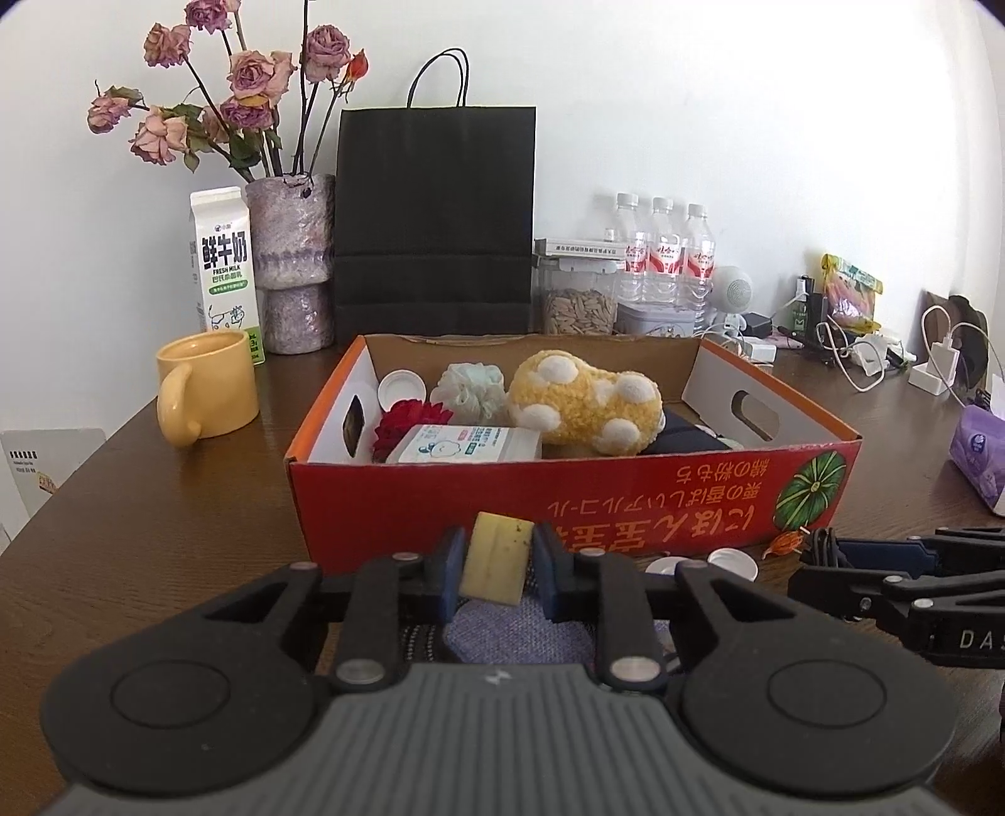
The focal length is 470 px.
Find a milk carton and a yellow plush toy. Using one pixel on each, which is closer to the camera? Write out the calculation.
Milk carton: at (221, 245), depth ~ 46.1 cm
Yellow plush toy: at (577, 403), depth ~ 28.7 cm
Depths: 28.7 < 46.1
Answer: yellow plush toy
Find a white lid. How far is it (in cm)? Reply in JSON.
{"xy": [402, 383], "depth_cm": 39.5}
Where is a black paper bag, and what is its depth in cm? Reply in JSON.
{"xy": [434, 188], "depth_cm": 53.1}
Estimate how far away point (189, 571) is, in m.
0.213
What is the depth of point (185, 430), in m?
0.313
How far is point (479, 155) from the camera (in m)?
0.519
